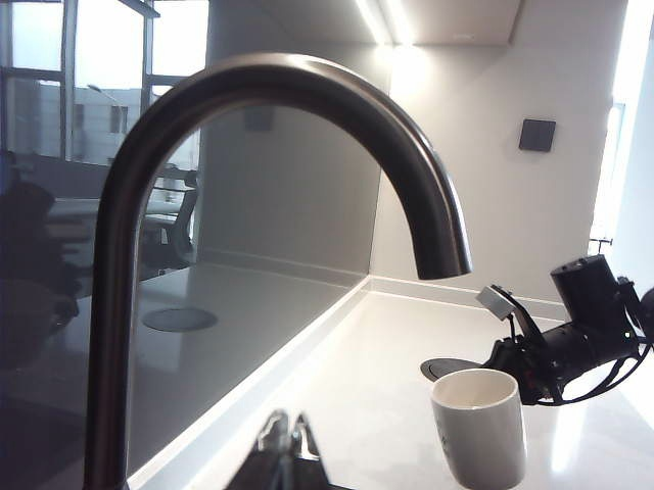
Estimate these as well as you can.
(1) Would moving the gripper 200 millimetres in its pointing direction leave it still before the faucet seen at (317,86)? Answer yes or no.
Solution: No
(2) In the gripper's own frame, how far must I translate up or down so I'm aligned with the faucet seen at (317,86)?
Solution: 42 millimetres up
